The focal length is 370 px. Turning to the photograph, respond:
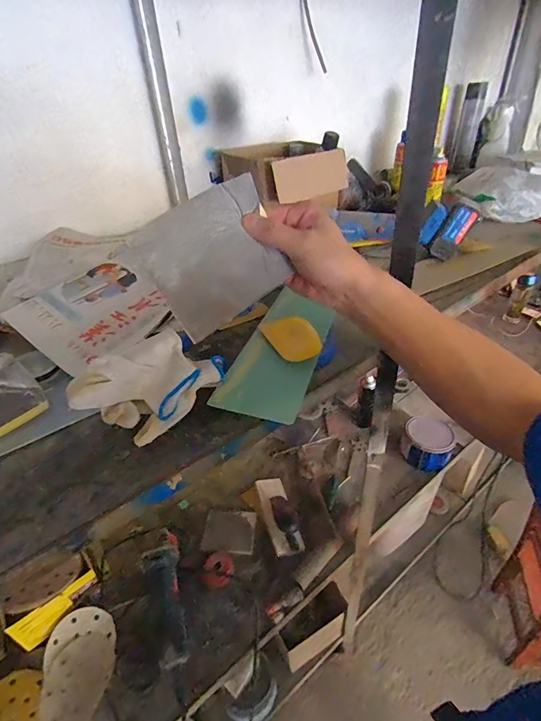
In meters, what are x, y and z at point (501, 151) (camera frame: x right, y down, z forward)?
(0.785, -0.709, 1.248)

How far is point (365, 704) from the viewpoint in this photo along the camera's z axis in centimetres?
110.4

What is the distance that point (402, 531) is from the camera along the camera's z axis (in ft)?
4.549

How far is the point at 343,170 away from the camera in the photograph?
811 millimetres

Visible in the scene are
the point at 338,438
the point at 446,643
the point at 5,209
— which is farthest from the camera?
the point at 446,643

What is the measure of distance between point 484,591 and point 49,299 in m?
1.596

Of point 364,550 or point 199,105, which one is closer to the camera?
point 199,105

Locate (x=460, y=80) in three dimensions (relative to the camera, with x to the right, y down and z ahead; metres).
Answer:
(0.635, -0.934, 1.226)

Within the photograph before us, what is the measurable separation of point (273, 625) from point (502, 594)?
2.962ft

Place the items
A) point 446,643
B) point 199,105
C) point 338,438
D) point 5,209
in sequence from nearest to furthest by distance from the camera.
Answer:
1. point 5,209
2. point 199,105
3. point 338,438
4. point 446,643

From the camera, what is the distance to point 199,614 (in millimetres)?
745

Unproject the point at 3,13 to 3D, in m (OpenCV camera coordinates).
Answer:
(-0.426, -0.555, 0.586)

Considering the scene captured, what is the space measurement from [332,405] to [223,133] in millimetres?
816

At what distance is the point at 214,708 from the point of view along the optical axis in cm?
106.1

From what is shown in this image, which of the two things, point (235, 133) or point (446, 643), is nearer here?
point (235, 133)

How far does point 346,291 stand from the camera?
32.8cm

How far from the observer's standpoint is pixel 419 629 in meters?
1.236

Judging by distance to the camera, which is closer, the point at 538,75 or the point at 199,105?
the point at 199,105

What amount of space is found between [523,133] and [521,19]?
1.164 feet

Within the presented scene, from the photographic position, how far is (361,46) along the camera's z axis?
93.6 cm

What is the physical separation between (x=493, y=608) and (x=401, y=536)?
35.9cm

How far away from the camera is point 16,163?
68.1 cm

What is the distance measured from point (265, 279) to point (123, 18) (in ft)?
2.170
